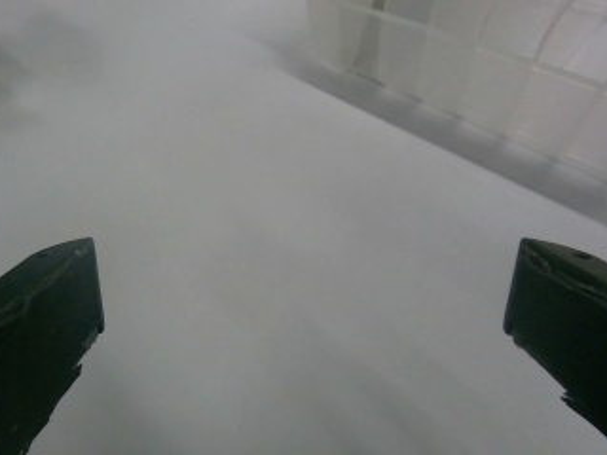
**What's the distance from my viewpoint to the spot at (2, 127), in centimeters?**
Maybe 26.3 centimeters.

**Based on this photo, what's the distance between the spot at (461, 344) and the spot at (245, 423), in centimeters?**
Estimated: 9.1 centimeters.

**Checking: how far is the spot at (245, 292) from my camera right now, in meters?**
About 0.187 meters from the camera.

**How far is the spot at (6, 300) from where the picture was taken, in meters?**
Roughly 0.059 meters.

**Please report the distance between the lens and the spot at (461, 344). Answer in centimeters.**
Roughly 17.0 centimeters from the viewpoint.

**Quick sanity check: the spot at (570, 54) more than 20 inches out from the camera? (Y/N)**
N

